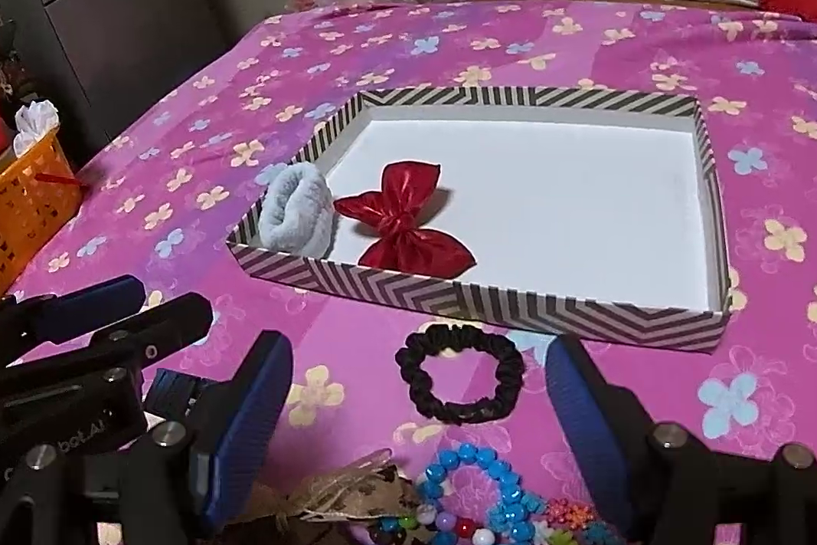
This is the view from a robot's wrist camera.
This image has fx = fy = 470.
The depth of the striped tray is 0.254m.
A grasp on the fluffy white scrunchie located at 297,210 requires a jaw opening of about 0.053m.
